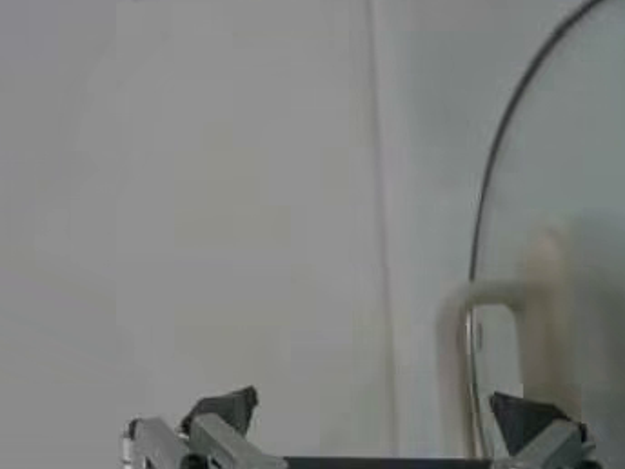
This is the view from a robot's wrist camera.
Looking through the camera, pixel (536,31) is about 28.0 centimetres away.
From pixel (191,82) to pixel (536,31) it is 34.6 centimetres.
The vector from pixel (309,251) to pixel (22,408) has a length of 28.2 centimetres.
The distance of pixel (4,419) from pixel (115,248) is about 17.3 centimetres.
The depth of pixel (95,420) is 52.7 centimetres.
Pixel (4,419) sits 52.2 centimetres from the camera.
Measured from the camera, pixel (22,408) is 52.3 centimetres away.
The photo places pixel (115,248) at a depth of 53.5 centimetres.
